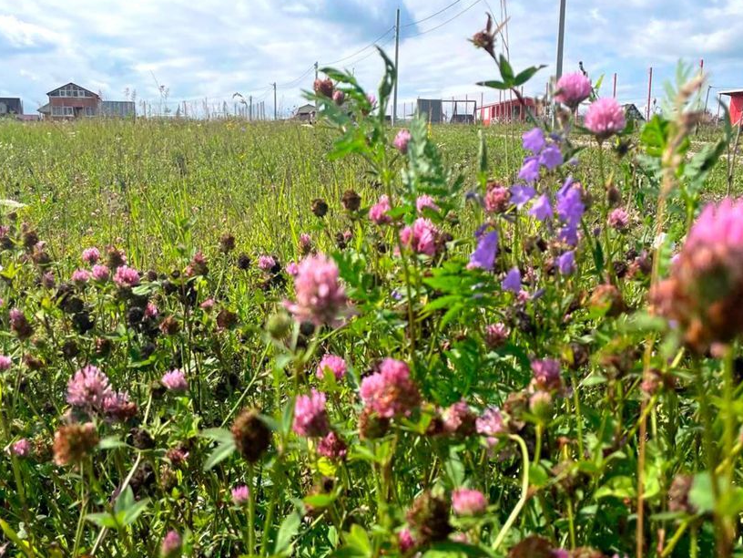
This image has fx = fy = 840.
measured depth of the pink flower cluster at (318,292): 34.6 cm.
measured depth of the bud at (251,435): 37.8 cm.
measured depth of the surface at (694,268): 23.9 cm.
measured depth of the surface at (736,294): 23.7 cm.
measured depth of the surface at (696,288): 23.8 cm.
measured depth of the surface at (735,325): 23.7 cm.
